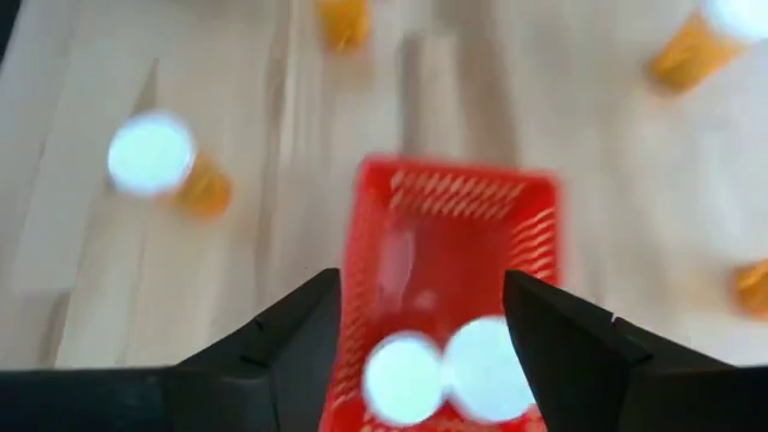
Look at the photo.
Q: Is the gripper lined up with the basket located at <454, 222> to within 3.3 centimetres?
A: No.
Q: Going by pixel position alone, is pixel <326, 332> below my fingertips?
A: Yes.
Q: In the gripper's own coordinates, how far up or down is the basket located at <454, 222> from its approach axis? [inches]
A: Down: 1.6 inches.
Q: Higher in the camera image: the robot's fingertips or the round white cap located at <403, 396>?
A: The robot's fingertips.
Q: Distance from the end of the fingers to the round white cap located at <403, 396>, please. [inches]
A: 3.5 inches.
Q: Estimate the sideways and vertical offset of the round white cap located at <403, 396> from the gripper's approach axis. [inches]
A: Left: 0.2 inches, then down: 3.1 inches.
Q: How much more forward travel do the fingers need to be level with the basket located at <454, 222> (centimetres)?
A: 15.1 centimetres.
